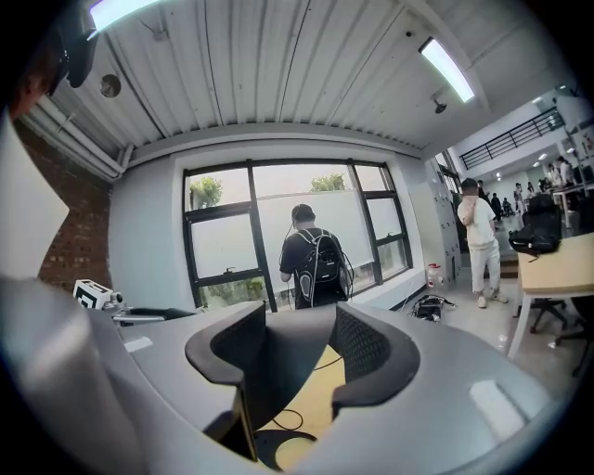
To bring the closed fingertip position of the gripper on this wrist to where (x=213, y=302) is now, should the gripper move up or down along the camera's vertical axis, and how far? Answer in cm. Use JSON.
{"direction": "down", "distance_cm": 82.3}

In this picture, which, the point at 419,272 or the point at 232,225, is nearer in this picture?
the point at 232,225

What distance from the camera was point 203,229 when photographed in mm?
1561

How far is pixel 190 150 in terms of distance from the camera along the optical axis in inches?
52.93

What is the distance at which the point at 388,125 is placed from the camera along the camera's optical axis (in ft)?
5.819

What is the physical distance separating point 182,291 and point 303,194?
1.962 metres

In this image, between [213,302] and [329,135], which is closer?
[213,302]

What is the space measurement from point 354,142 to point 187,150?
2398 mm

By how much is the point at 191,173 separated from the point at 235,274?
1530 millimetres

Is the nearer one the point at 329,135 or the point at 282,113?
the point at 282,113

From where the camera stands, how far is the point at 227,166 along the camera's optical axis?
1.730m

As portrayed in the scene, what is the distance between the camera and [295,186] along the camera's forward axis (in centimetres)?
197.8

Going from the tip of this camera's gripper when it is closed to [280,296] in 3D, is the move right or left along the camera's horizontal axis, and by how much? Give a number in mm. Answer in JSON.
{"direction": "left", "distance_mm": 223}

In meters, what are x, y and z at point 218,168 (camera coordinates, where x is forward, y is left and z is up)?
(1.697, 1.122, 0.914)

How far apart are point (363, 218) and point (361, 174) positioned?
869mm

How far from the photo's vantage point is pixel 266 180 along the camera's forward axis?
6.178 ft

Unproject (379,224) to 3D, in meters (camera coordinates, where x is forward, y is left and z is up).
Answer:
(2.227, -1.390, 0.151)

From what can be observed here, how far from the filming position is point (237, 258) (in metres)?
1.618

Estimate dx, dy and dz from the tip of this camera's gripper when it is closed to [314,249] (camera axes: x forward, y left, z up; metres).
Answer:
(0.793, -0.107, -0.047)

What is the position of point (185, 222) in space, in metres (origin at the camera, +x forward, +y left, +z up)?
(1.472, 1.427, 0.144)

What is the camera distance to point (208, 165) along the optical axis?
1.640 meters

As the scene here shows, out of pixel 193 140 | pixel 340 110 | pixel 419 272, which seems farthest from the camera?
pixel 419 272

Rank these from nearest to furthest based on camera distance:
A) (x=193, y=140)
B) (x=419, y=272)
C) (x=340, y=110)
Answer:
(x=193, y=140) < (x=340, y=110) < (x=419, y=272)

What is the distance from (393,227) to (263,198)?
2333 mm

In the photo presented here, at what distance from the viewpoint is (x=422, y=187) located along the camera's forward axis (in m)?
1.828

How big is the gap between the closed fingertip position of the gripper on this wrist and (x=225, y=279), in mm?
1748

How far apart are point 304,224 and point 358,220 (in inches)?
55.83
